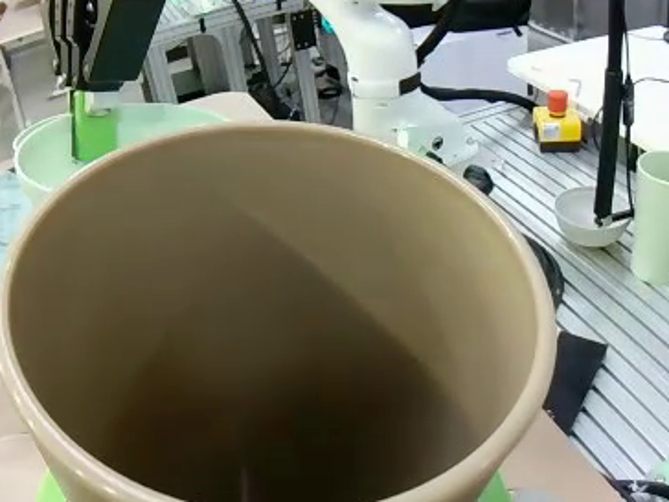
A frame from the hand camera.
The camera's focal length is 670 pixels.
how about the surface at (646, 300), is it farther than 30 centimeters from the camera Yes.
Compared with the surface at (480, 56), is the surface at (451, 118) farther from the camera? No.
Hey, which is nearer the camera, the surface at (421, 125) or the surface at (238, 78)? The surface at (421, 125).
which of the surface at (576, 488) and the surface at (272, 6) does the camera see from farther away The surface at (272, 6).
